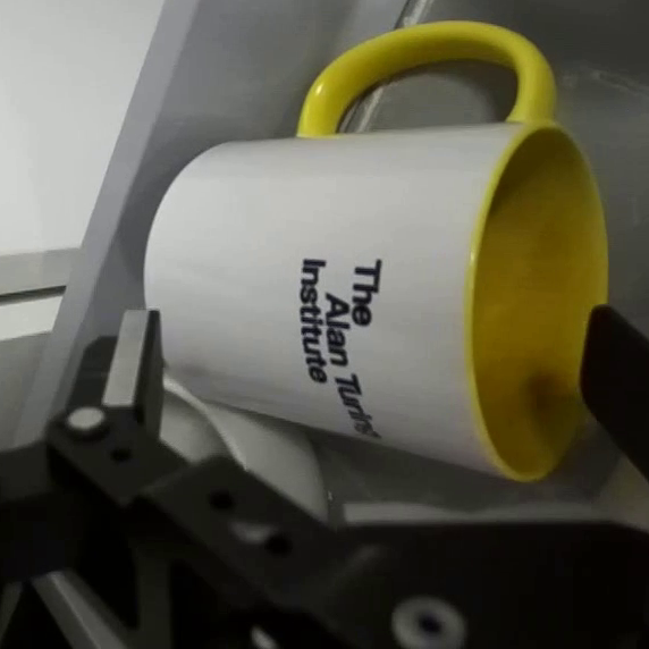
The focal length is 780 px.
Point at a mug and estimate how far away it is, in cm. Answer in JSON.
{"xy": [377, 264], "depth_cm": 16.3}
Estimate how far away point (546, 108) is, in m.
0.19
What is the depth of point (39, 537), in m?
0.11
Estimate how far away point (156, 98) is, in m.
0.23
